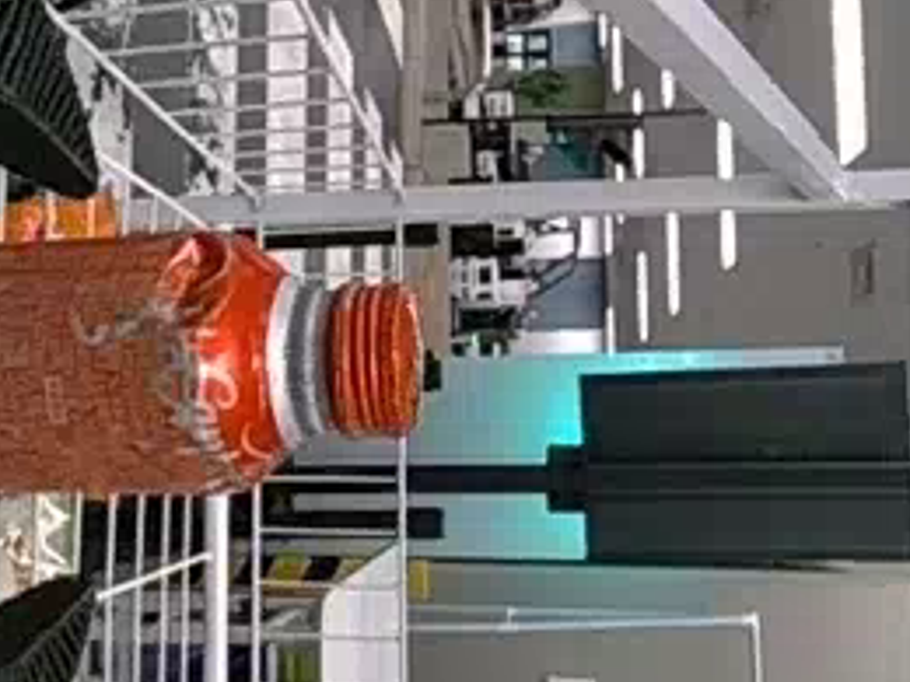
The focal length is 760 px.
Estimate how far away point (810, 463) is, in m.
1.236
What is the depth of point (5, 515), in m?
0.389
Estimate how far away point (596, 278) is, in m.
7.924
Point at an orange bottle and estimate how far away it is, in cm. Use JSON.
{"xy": [99, 365], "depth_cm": 16.4}
